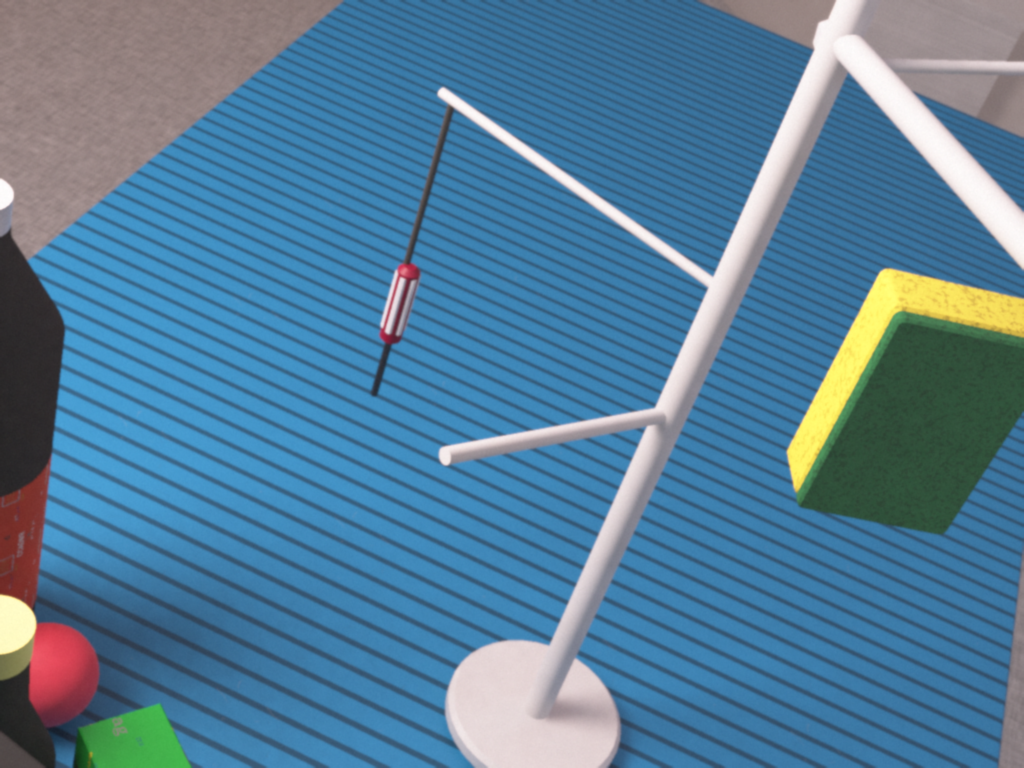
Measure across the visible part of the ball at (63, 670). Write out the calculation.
Real span ≈ 5.2 cm
Edge pixels: (62, 723), (65, 626)
Apparent span = √((65 - 62)² + (723 - 626)²) = 97 px
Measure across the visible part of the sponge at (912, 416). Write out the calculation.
Real span ≈ 9.6 cm
Edge pixels: (859, 518), (979, 289)
Apparent span = √((979 - 859)² + (518 - 289)²) = 259 px
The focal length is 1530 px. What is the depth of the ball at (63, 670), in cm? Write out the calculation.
Depth = focal length × real span / apparent span = 1530 × 5.2 / 97 = 82.0 cm
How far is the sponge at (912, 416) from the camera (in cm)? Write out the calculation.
Depth = focal length × real span / apparent span = 1530 × 9.6 / 259 = 56.7 cm
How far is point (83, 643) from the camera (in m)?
0.84
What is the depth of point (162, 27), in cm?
323.2
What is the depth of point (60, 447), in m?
1.01
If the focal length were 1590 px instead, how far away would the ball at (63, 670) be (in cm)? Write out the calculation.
Depth = focal length × real span / apparent span = 1590 × 5.2 / 97 = 85.2 cm
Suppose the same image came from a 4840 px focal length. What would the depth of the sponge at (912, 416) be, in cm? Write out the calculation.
Depth = focal length × real span / apparent span = 4840 × 9.6 / 259 = 179.4 cm
